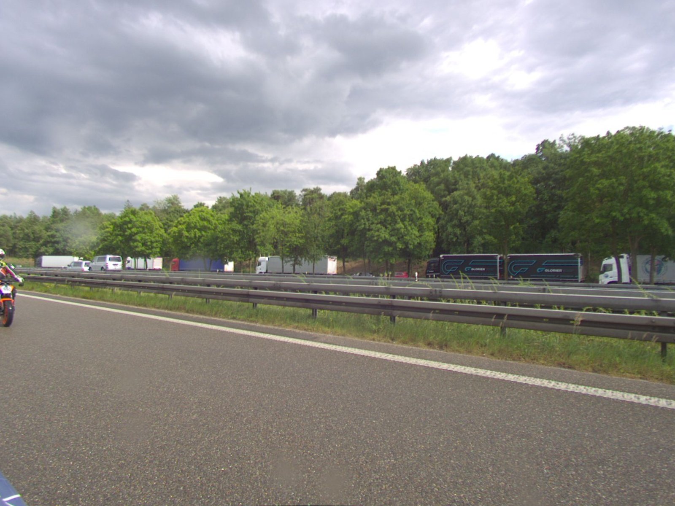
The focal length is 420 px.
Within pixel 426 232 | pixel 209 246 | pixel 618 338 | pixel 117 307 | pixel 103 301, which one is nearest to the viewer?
pixel 618 338

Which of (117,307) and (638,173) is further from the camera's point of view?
(638,173)

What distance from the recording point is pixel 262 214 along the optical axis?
1959 inches

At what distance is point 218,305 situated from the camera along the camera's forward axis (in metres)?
11.2

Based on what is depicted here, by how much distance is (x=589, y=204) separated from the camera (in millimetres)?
38298

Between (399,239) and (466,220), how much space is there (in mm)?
23827

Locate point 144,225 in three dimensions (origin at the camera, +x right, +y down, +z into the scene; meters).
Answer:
(-34.06, -4.64, 71.99)

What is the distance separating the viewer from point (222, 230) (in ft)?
185

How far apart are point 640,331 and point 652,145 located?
101ft

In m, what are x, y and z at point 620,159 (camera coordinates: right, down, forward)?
(20.46, -6.64, 31.92)

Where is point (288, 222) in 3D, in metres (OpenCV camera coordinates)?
(-5.92, -3.57, 50.58)

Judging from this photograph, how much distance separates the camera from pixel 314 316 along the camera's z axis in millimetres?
9180

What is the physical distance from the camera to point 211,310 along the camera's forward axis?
418 inches

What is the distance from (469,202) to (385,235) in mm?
26141

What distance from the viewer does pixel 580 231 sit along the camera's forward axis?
36.9 meters

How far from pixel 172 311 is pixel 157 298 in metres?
1.76

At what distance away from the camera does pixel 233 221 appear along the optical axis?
56.3 meters

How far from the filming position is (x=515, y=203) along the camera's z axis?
38.3m

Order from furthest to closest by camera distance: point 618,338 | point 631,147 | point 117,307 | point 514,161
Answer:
1. point 514,161
2. point 631,147
3. point 117,307
4. point 618,338

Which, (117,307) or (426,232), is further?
(426,232)

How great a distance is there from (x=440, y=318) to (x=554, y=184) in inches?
2245

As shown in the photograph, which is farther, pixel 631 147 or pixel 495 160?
pixel 495 160

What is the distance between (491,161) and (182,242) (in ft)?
169
